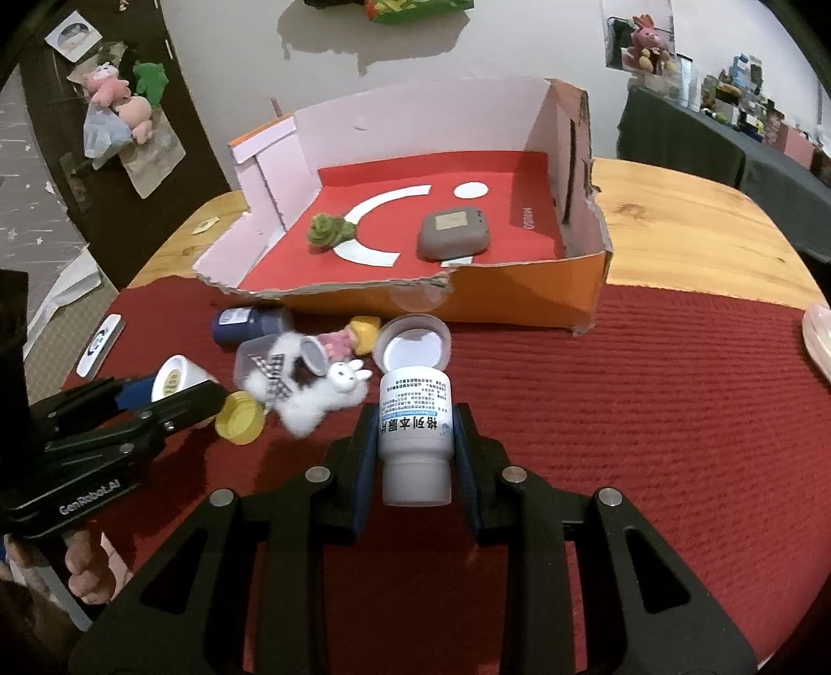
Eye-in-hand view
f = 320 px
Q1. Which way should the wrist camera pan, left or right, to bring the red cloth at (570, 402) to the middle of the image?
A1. Right.

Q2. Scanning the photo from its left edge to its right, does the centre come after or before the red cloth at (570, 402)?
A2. Before.

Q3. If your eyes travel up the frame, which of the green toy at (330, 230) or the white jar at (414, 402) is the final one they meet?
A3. The green toy.

